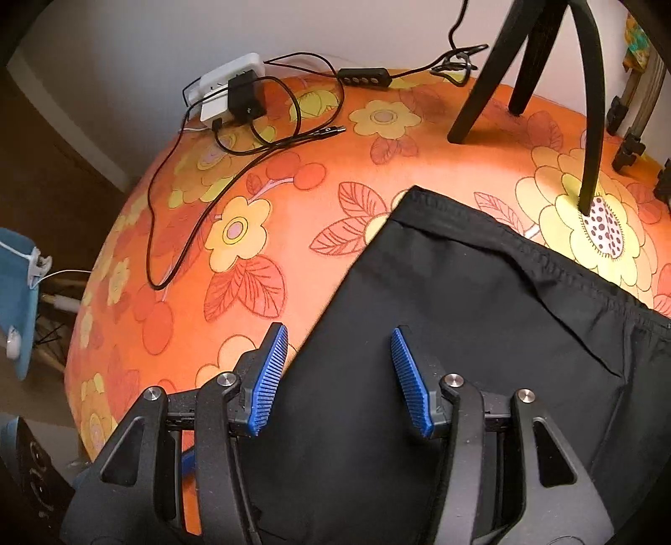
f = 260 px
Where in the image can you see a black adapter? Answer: column 235, row 92
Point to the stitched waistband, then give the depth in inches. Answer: column 524, row 247, 5.0 inches
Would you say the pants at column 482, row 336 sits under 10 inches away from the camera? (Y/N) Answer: Y.
